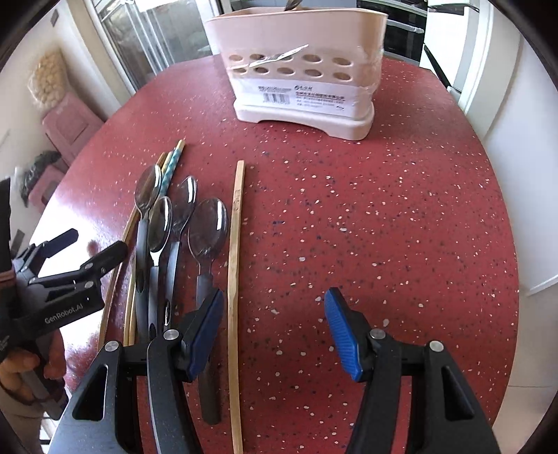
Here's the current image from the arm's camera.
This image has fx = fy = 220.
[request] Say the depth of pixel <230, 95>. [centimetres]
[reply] about 26.9cm
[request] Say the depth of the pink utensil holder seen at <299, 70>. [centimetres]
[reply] about 14.3cm
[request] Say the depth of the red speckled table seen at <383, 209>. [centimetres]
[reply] about 15.5cm
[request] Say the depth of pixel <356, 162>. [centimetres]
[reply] about 17.8cm
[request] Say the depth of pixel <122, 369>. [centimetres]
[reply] about 5.4cm
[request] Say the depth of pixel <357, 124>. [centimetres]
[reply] about 17.4cm
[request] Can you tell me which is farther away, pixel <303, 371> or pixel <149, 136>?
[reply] pixel <149, 136>
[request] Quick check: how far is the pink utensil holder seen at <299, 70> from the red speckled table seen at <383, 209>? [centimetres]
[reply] about 13.9cm
